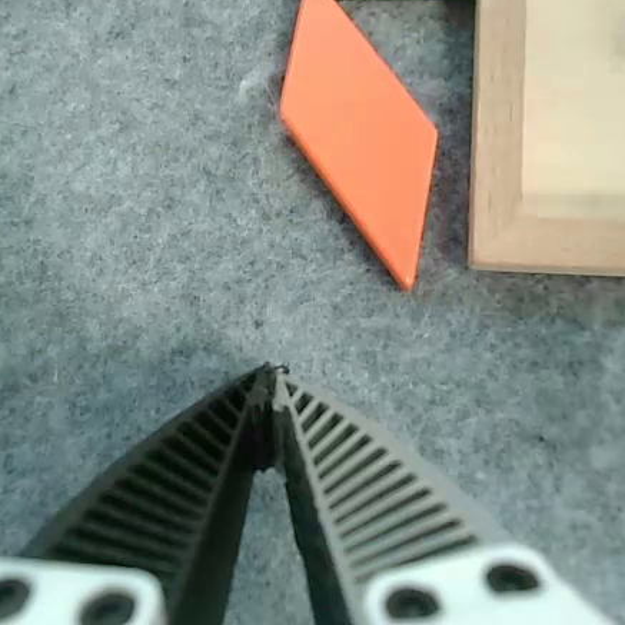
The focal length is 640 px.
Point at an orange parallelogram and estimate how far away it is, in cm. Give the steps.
Position in the image: (352, 116)
Edges: (314, 165), (409, 95)
Size in pixels = sqrt((409 - 314)**2 + (165 - 95)**2) = 118 px
Real size ~ 2.5 cm
Depth = focal length * real size / size in pixels = 640 * 2.5 / 118 = 13.6 cm
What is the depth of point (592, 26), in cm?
14.0
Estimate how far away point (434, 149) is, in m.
0.134
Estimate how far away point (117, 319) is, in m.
0.148
